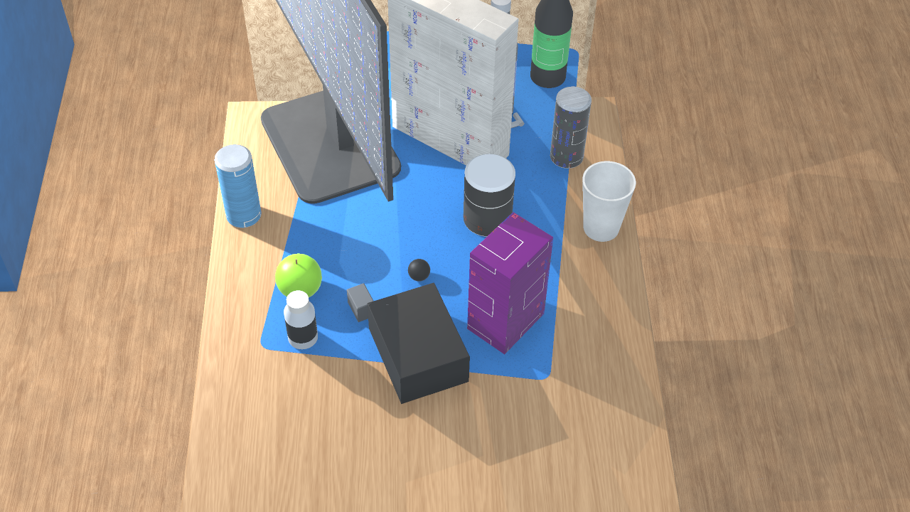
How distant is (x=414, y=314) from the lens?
5.521ft

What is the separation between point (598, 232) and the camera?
1.829 metres

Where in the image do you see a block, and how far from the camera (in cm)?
[359,301], 173.3 cm

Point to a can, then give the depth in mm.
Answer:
[570, 126], 1861 mm

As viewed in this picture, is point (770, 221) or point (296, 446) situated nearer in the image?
point (296, 446)

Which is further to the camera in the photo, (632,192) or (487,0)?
(487,0)

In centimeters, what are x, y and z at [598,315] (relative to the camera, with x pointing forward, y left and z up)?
(176.5, -20.6, -8.5)

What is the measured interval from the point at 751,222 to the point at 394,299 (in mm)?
1429

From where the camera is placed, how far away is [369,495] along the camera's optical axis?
158.5 cm

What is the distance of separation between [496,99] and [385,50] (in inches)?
13.50

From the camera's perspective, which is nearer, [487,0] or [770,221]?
[487,0]

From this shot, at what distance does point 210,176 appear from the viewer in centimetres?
295.4

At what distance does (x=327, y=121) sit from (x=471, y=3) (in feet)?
1.114

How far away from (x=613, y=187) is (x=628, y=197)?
0.071 meters

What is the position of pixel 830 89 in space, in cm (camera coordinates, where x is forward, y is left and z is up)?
(316.6, -96.5, 42.7)

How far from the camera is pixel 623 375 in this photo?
5.586 feet

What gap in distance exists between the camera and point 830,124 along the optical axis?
309.0 cm

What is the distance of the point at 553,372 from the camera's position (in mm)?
1704

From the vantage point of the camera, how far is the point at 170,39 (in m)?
3.250
